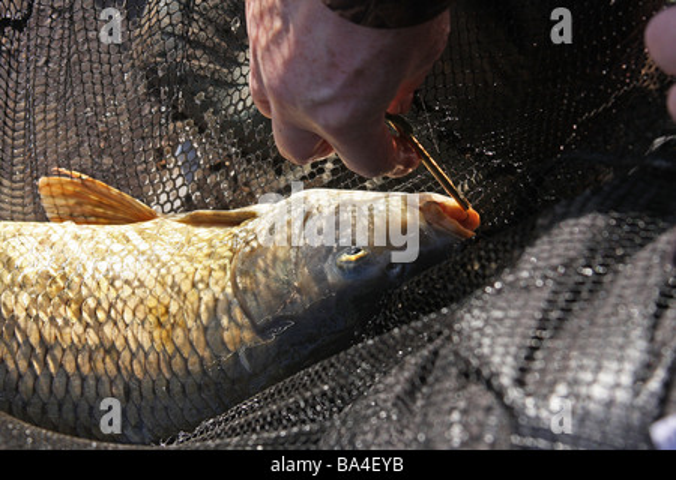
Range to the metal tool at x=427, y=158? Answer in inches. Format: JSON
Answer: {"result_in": 21.6}
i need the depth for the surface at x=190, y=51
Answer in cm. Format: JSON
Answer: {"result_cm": 67.7}
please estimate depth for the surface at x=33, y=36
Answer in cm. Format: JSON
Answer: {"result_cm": 70.1}
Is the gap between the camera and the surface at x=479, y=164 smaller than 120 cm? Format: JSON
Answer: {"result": true}
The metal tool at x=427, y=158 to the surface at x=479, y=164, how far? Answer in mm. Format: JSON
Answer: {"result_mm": 55}
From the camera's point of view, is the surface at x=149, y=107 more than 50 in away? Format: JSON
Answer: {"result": false}
